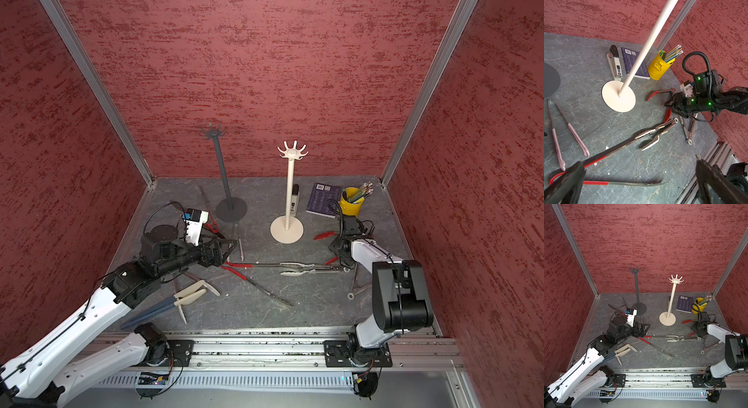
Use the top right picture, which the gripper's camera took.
Along the tool axis, the cream-white rack at (616,102) sits beyond the tool tip by 32.3 cm.
The lateral correction needed for the cream-white rack at (616,102) is to the left.
